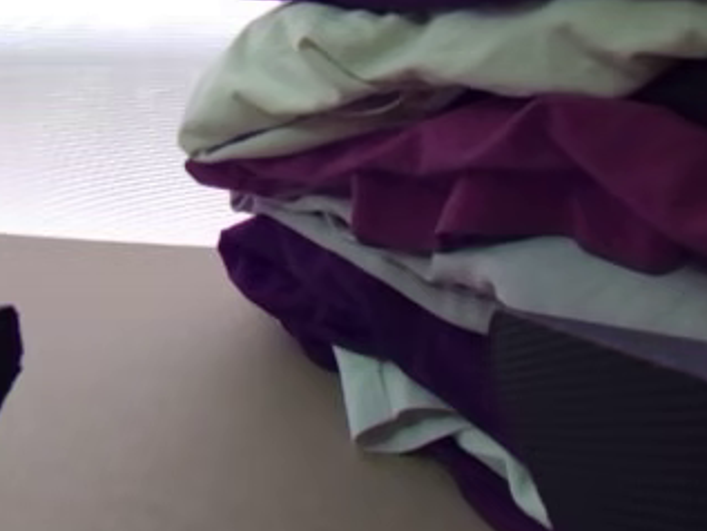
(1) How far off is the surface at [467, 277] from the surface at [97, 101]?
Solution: Roughly 0.443m.
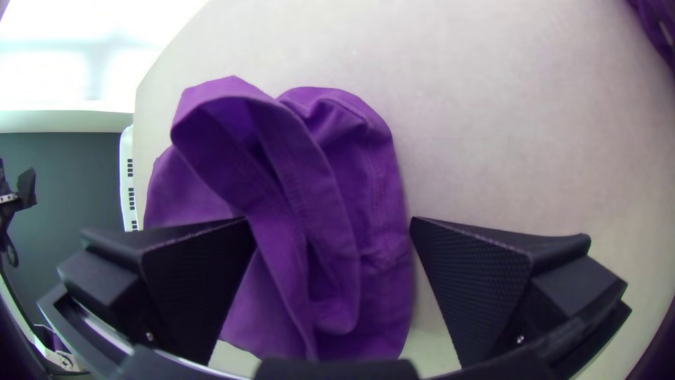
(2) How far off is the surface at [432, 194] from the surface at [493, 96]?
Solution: Roughly 0.059m.
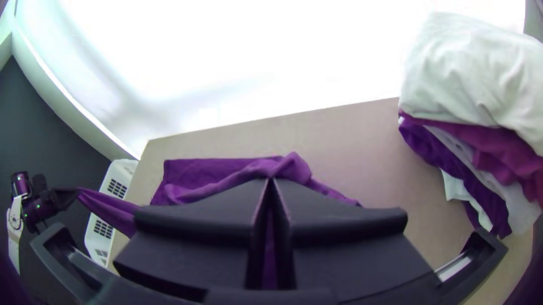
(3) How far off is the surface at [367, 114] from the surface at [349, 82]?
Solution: Roughly 0.109m.
